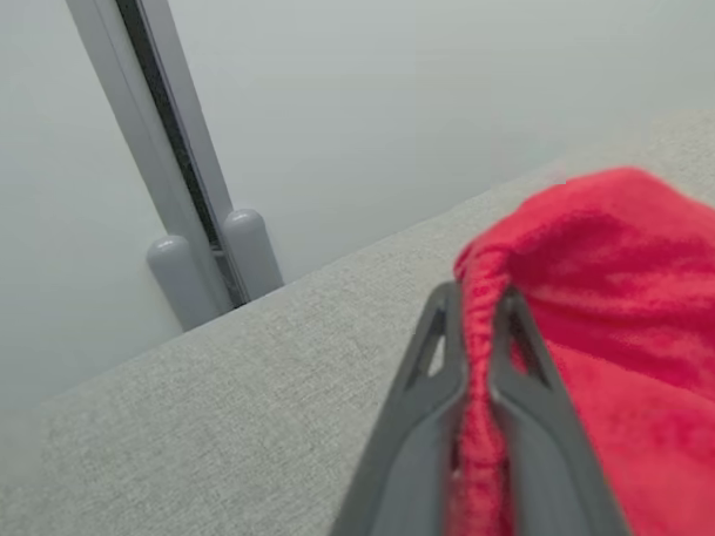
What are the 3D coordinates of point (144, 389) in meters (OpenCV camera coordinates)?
(-0.094, 0.056, 0.291)

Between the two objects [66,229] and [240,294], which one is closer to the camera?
[66,229]

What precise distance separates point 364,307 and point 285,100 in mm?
339

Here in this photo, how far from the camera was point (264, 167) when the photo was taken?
61.1 cm

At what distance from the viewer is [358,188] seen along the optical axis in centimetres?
67.7

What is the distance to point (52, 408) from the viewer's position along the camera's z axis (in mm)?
296

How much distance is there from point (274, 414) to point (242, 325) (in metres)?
0.071

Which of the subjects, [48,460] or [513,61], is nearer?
[48,460]

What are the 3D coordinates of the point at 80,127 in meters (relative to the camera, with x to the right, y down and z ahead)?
(-0.218, -0.114, 0.517)

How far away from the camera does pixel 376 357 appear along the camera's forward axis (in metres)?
0.271

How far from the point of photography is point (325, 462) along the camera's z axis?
229 millimetres

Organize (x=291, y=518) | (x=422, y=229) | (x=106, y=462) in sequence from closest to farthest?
(x=291, y=518)
(x=106, y=462)
(x=422, y=229)

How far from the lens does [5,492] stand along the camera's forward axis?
0.258 m

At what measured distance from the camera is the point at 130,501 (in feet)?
0.780

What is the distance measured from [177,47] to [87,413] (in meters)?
0.340

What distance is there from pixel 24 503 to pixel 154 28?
1.246 feet

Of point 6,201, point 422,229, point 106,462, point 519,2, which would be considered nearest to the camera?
point 106,462

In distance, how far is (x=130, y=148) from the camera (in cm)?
54.5

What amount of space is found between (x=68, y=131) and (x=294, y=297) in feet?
0.978

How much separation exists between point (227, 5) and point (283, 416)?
393mm

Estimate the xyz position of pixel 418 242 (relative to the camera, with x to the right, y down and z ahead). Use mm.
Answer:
(37, -16, 351)

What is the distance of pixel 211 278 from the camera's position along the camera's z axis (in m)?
0.649

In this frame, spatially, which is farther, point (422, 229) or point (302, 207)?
point (302, 207)
